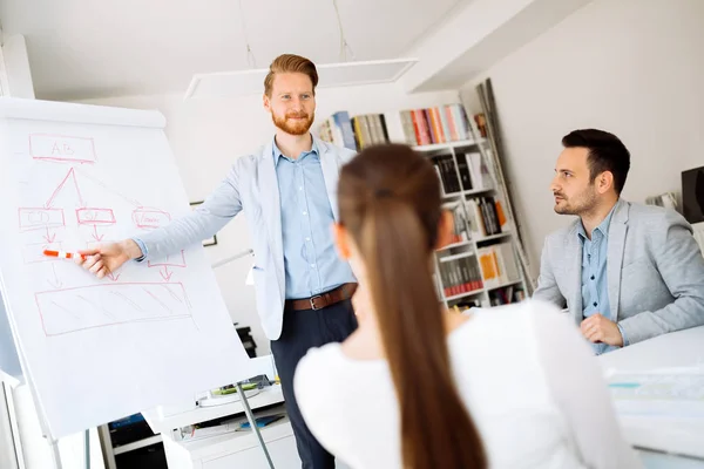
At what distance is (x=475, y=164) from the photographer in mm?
5273

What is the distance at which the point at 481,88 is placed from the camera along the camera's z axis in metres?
5.34

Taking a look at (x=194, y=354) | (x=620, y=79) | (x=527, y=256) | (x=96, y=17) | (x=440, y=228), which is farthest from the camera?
(x=527, y=256)

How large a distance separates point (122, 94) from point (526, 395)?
4.54 m

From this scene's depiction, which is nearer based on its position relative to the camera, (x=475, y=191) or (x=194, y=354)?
(x=194, y=354)

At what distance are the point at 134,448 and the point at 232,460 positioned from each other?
6.60 feet

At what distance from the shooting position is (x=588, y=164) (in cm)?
208

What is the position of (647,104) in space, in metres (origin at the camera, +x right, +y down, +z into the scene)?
(1.91, -0.84, 3.99)

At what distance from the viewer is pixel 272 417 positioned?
2648 millimetres

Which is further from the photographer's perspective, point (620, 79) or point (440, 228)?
point (620, 79)

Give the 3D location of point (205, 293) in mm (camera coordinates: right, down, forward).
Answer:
(-488, 198, 2059)

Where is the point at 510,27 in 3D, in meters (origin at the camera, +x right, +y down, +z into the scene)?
(1.12, -1.46, 4.36)

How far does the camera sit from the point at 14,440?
3039 mm

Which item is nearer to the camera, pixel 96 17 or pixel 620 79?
pixel 96 17

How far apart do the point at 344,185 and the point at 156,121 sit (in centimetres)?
172

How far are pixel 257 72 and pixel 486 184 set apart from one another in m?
2.95

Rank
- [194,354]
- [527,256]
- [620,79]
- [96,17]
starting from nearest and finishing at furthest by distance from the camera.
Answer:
1. [194,354]
2. [96,17]
3. [620,79]
4. [527,256]

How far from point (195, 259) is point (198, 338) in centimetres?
28

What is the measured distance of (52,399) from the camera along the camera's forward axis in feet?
5.19

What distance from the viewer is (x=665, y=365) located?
3.83 feet

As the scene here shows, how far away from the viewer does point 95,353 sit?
171 centimetres

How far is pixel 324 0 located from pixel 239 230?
185cm

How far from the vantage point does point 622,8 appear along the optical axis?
4.03m
